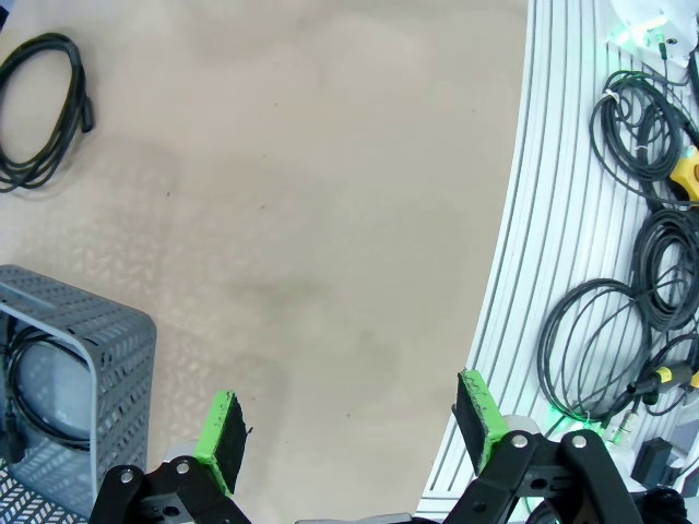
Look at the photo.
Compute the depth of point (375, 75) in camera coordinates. I'd estimate 31.6 cm.
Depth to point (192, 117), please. Around 30.5 cm.
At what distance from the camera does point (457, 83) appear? Roughly 32.2 cm from the viewpoint.
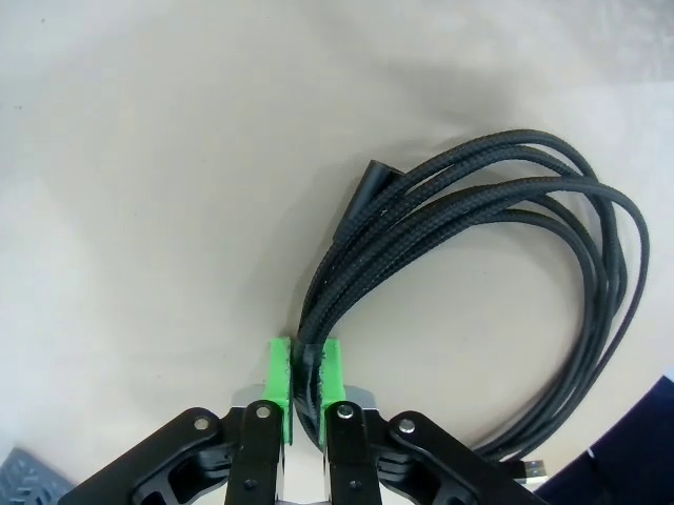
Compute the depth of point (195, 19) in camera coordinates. I'd estimate 10.3 cm.
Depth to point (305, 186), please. Around 12.7 cm.
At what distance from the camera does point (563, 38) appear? Roughly 10.7 cm from the viewpoint.
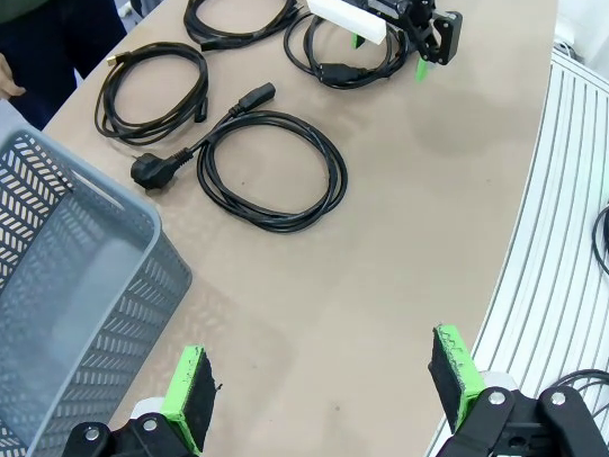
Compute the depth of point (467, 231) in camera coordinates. I'd estimate 41.3 cm.
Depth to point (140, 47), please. Around 49.6 cm.
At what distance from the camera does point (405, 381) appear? Roughly 36.0 cm from the viewpoint.
